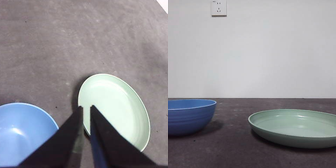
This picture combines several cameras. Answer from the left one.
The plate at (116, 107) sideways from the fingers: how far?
right: 7.2 centimetres
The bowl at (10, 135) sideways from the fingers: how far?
left: 13.1 centimetres
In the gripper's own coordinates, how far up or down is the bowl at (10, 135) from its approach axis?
down: 16.1 centimetres
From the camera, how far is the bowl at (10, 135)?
around 33.7 centimetres
